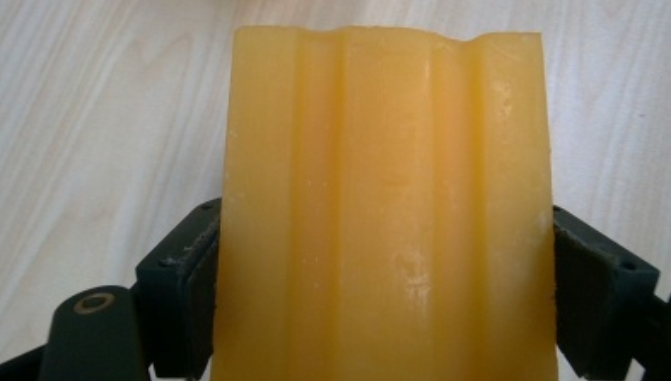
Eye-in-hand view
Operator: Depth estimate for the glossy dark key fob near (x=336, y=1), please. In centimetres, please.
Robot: Glossy dark key fob not visible
Operator: Depth estimate for the ribbed orange block near (x=381, y=221), please. In centimetres, please.
Robot: 7
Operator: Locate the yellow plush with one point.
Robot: Not found
